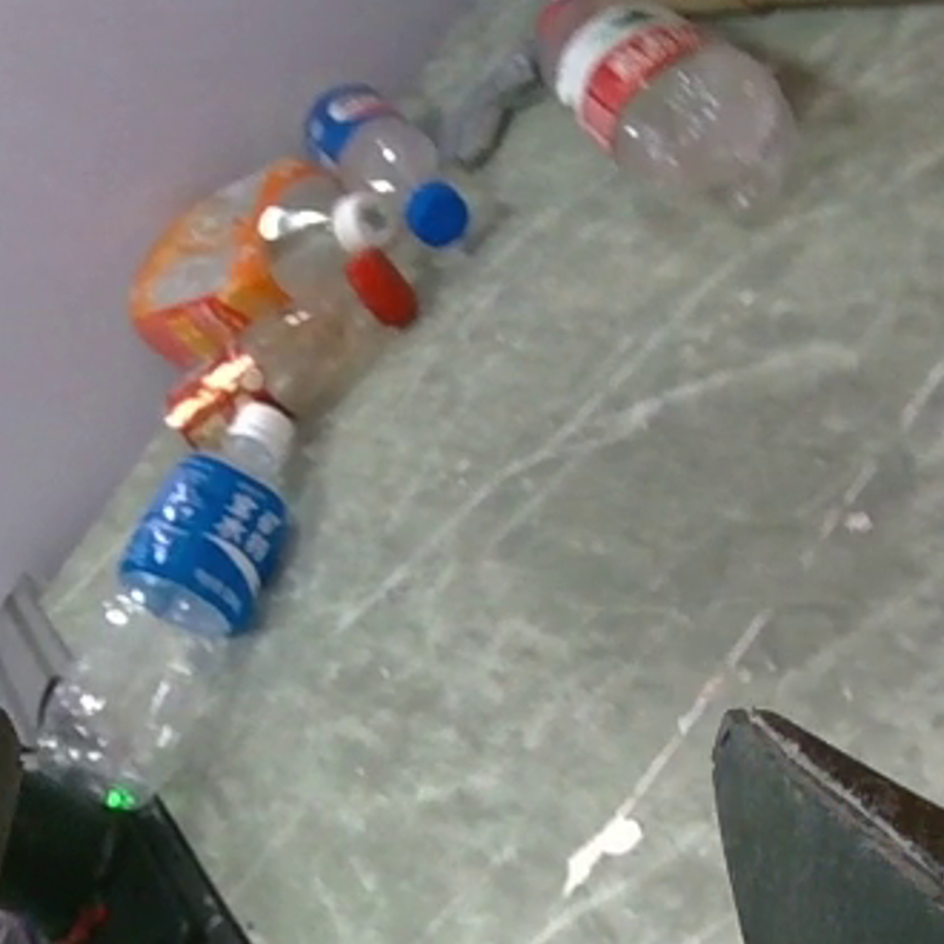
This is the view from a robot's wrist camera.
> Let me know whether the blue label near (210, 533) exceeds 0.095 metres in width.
no
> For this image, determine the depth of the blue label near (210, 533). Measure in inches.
23.5
